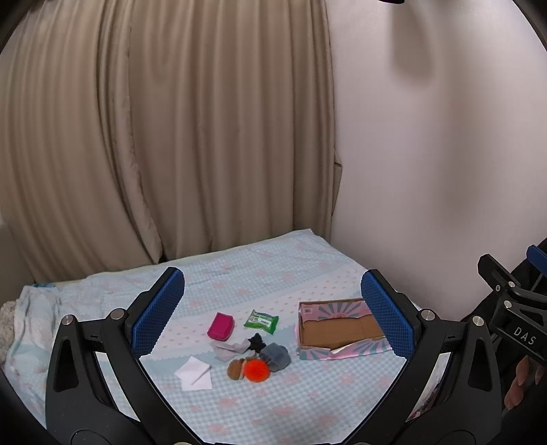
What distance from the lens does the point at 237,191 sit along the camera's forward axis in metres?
1.068

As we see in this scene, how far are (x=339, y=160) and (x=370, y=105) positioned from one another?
35.6 cm

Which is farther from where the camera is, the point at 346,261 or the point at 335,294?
the point at 346,261

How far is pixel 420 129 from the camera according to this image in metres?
0.600

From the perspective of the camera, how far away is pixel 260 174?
104.7cm

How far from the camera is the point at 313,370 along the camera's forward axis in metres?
0.478

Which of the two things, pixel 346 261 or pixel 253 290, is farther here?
pixel 346 261

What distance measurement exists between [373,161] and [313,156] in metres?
0.350

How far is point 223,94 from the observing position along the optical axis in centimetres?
85.0

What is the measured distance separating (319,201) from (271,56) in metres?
0.860

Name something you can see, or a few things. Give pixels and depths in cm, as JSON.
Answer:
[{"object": "green wipes pack", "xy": [262, 321], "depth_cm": 63.7}, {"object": "black cloth", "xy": [256, 341], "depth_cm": 57.4}, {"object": "light grey cloth", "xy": [230, 349], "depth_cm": 56.2}, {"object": "white wall", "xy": [427, 171], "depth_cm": 61.8}, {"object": "open cardboard box", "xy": [338, 330], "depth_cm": 59.8}, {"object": "magenta pouch", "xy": [221, 327], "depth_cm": 61.5}]

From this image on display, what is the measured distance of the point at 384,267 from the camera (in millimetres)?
898

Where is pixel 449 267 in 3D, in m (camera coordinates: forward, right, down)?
(0.567, 0.675, 0.210)

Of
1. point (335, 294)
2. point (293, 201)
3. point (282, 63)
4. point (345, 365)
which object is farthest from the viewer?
point (293, 201)

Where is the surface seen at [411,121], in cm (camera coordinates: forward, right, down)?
(62.6, 54.0, -35.3)

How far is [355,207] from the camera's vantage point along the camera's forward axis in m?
1.039

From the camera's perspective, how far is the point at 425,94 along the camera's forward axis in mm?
528

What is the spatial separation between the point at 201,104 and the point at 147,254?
79.9cm
